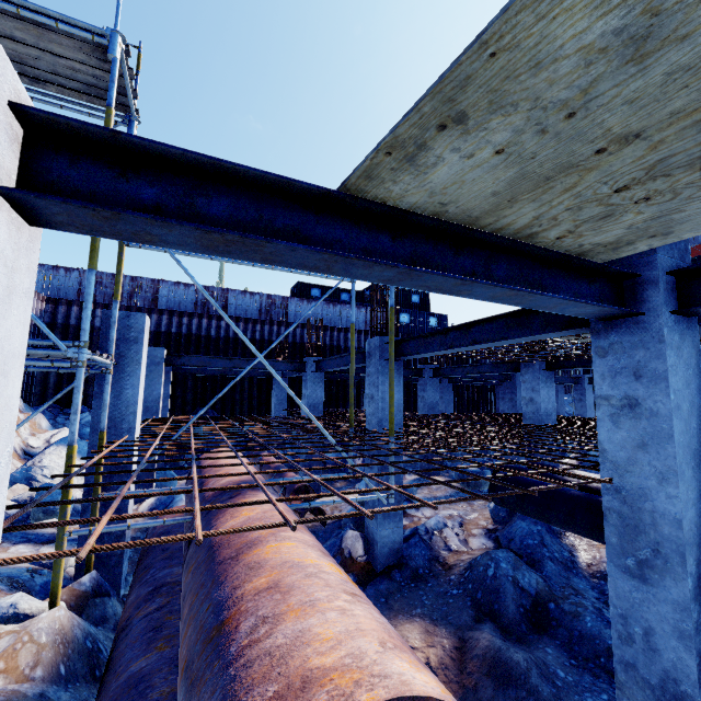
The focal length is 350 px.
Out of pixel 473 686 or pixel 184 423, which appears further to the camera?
pixel 184 423

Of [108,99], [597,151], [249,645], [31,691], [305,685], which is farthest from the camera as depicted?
[108,99]

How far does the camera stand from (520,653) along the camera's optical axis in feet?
14.6

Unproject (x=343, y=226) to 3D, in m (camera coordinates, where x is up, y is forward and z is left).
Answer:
(0.75, 2.13, 0.04)

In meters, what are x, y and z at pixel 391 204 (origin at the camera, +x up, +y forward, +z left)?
(0.88, 2.10, -0.25)

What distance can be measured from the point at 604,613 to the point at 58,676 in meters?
6.75

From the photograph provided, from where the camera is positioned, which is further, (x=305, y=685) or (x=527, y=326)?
(x=527, y=326)

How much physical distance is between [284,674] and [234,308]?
23.2m

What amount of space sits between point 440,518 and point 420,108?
28.2ft

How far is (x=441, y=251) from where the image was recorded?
7.98 ft

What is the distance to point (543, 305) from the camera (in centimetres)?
287

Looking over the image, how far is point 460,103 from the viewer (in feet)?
4.49

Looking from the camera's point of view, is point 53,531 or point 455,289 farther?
point 53,531

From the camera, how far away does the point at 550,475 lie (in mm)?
7055

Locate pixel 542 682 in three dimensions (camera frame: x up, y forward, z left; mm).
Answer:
(-3942, 4156, -2279)

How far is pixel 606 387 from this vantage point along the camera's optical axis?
11.1 feet

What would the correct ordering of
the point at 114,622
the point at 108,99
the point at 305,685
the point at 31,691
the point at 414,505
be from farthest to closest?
the point at 114,622 > the point at 108,99 > the point at 31,691 > the point at 414,505 > the point at 305,685

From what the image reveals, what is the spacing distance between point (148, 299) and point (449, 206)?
22.9 metres

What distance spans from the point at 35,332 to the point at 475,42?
835 inches

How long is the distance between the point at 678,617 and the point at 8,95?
525 centimetres

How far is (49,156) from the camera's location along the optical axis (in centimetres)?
155

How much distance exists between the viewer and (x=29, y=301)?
5.54 feet

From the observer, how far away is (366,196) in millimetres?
2021
